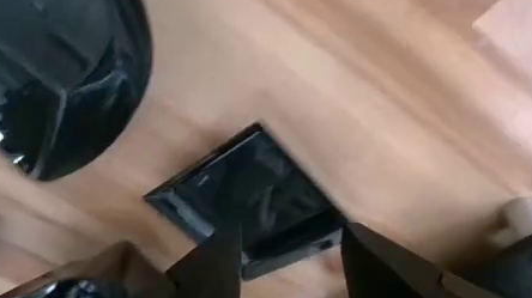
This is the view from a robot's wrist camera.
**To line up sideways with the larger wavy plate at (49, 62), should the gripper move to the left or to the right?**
left

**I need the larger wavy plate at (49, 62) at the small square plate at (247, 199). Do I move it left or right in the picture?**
right

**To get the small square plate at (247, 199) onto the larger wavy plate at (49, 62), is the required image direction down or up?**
up

